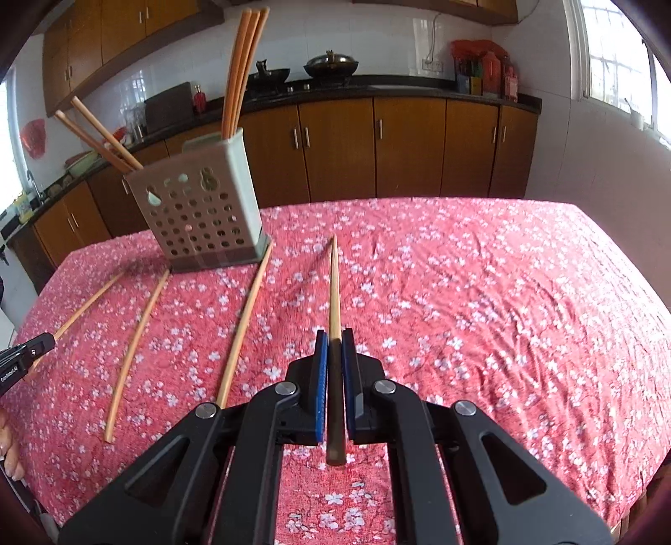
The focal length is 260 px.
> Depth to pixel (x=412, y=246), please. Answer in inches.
about 11.4 inches
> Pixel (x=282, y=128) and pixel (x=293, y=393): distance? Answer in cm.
about 134.1 centimeters
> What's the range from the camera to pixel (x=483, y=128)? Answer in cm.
about 116.4 centimeters
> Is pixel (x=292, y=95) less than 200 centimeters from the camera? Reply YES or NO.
YES
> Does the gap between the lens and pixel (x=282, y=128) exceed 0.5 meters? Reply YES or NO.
YES
